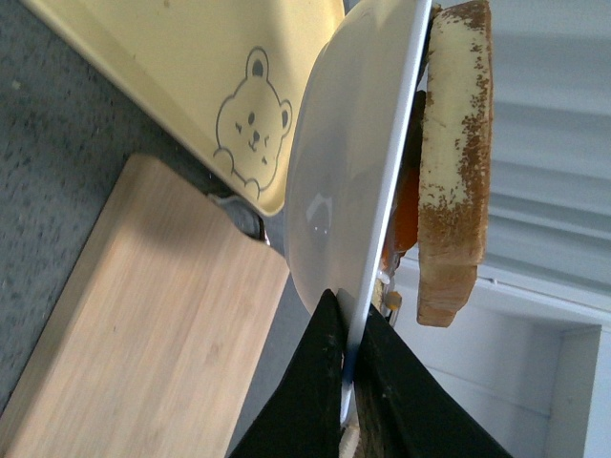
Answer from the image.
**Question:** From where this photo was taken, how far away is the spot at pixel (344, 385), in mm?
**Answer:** approx. 84 millimeters

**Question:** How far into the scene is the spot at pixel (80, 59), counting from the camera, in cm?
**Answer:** approx. 16 centimeters

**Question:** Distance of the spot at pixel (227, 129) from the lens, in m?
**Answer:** approx. 0.25 meters

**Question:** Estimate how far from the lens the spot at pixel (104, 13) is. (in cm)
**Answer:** approx. 16 centimeters

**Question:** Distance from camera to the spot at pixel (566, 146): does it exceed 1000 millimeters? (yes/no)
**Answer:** no

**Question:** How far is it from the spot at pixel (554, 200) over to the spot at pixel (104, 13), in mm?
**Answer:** approx. 747 millimeters

